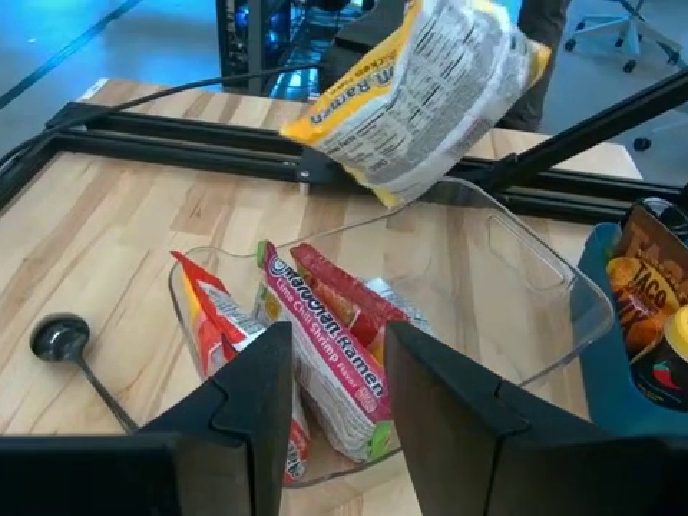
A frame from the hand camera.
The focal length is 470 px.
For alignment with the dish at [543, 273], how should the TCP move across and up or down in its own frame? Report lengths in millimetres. It's 226 millimetres to the right and 109 millimetres down.
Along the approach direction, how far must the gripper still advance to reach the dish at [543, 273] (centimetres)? Looks like 32.7 centimetres.
